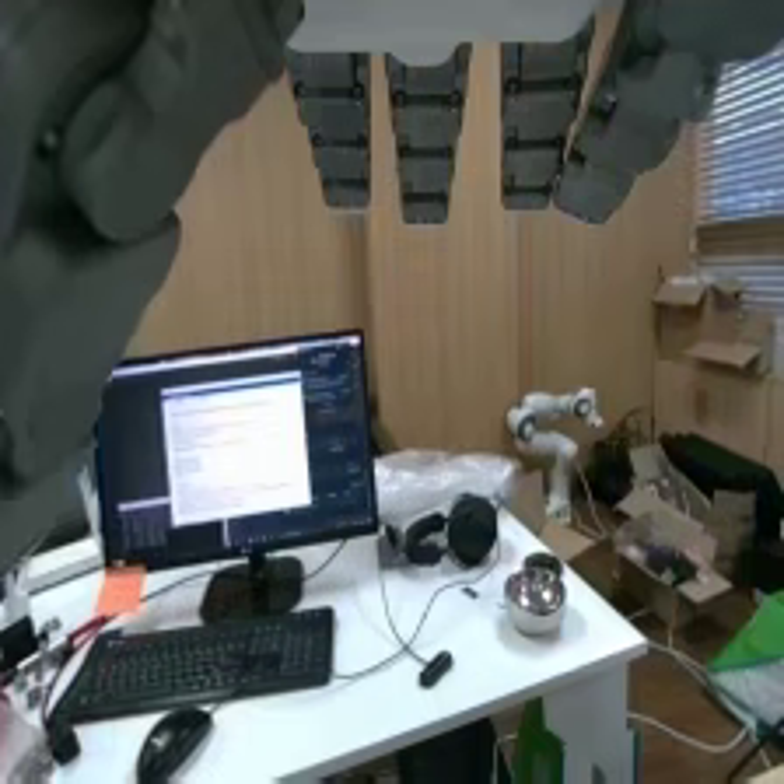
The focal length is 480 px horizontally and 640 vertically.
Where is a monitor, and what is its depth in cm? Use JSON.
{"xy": [250, 453], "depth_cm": 98.6}
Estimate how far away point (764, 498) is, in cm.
210.0
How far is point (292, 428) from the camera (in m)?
0.996
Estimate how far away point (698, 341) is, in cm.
302.8
